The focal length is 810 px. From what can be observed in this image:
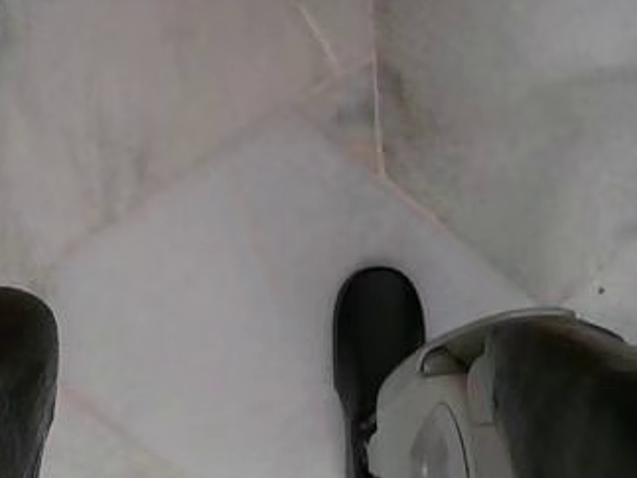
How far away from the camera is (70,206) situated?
62.5 centimetres

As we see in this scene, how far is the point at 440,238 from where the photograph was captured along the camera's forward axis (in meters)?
0.639

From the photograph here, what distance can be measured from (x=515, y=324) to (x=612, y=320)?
57.7cm

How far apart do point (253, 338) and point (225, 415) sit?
0.214ft

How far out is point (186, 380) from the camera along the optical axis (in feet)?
2.051

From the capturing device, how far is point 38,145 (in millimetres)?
625

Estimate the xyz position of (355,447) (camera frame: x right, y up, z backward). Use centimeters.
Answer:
(2.7, -15.8, -60.8)

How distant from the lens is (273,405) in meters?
0.627

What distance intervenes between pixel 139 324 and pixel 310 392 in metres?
0.146

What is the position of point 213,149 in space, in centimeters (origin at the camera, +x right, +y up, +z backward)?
(-8.3, 7.0, -63.0)

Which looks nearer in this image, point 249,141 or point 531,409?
point 531,409

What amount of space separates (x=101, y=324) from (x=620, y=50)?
0.452 meters

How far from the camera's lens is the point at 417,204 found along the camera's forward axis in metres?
0.638

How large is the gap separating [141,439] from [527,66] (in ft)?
1.371

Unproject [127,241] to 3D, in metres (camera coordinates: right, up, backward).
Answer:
(-0.152, -0.002, -0.626)

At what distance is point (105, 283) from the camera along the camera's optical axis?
2.050 feet

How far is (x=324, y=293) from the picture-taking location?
0.632 metres

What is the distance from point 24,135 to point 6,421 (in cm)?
59.6

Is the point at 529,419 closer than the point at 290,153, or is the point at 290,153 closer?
the point at 529,419

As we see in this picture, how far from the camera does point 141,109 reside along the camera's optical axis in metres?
0.628

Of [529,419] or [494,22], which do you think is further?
[494,22]
